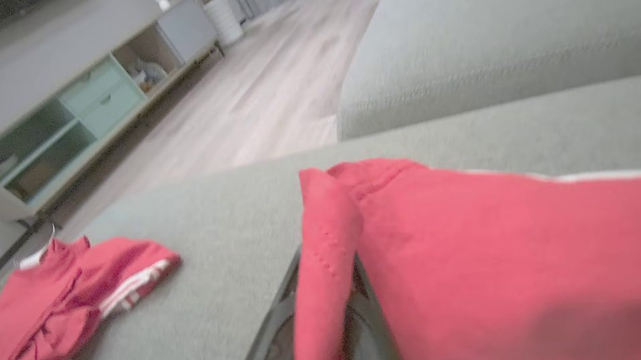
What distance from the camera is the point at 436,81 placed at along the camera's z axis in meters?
0.420

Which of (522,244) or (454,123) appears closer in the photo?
(522,244)

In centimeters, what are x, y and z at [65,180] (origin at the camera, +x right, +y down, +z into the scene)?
(-133.4, 0.2, 171.8)

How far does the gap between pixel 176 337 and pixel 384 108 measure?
36.4 centimetres

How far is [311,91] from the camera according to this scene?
1.492m

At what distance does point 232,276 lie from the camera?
0.234 metres

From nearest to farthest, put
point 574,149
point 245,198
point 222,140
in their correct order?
point 574,149 → point 245,198 → point 222,140

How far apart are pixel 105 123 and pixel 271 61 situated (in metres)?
1.041

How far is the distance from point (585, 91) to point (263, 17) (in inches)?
143.53

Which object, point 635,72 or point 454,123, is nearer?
point 454,123

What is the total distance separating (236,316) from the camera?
20.1 cm

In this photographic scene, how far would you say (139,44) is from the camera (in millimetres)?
2469

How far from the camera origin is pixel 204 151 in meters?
1.550

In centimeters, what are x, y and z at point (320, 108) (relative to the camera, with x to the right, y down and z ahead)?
(0.0, -27.3, 132.8)

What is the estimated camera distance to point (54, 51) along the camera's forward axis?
6.750 ft

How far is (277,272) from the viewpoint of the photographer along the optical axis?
21.7 centimetres

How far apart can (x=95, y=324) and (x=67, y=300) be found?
0.036 meters

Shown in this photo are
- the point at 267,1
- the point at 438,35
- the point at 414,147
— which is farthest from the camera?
the point at 267,1

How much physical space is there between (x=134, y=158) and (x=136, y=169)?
19.1 centimetres

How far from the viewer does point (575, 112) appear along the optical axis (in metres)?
0.222

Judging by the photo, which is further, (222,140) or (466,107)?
(222,140)

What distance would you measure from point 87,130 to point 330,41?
142.5 cm

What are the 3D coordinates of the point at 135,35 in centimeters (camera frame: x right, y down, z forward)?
(-119.8, -93.3, 224.5)
